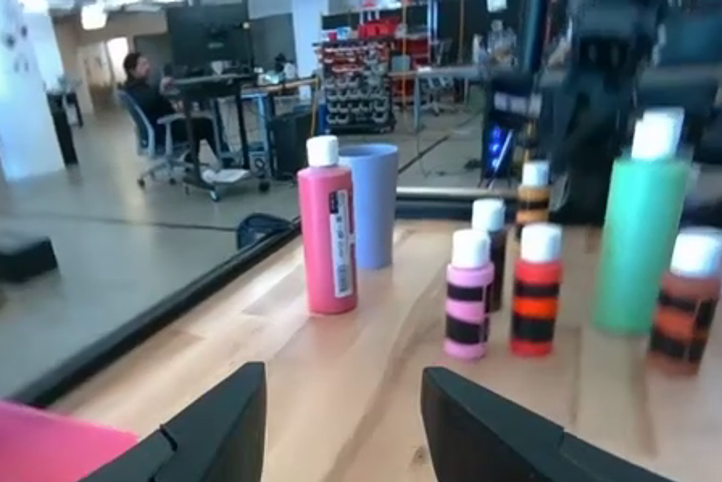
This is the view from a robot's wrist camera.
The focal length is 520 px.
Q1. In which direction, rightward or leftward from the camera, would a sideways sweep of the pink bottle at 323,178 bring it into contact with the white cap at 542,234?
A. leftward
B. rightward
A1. B.

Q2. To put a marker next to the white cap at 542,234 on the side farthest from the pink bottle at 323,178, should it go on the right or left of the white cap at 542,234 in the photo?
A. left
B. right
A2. B.

